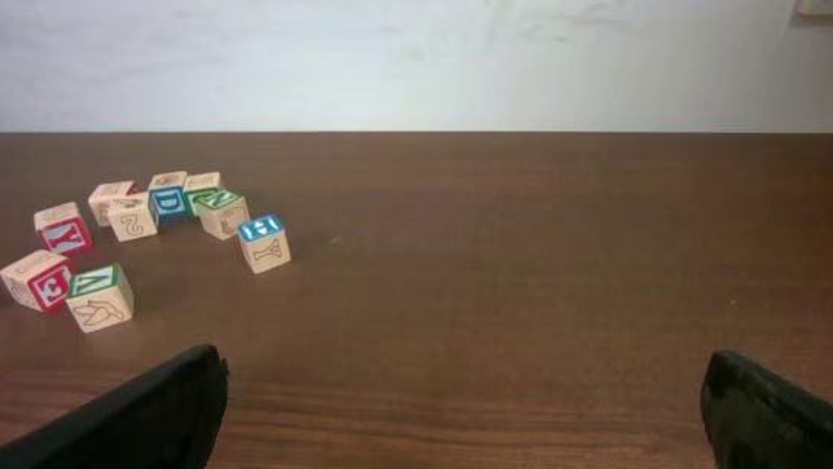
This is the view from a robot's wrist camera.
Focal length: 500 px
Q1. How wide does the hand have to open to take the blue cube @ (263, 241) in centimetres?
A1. Around 3 centimetres.

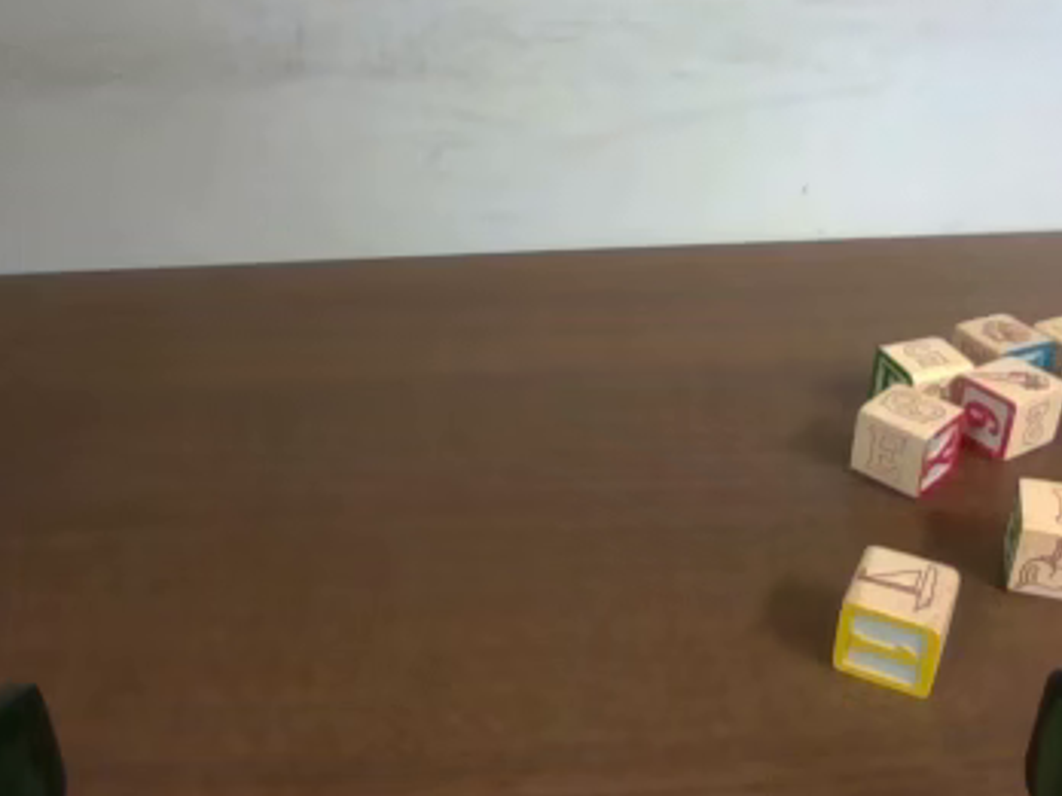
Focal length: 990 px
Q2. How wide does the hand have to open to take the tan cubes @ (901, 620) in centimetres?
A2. Around 3 centimetres.

